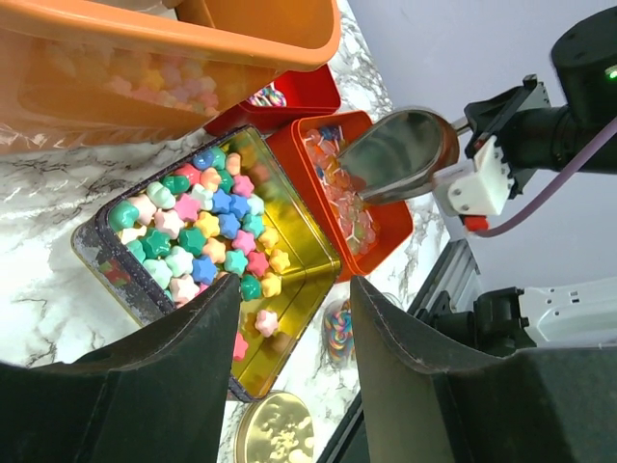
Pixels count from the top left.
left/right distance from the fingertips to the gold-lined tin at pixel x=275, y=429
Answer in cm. left: 2.4 cm
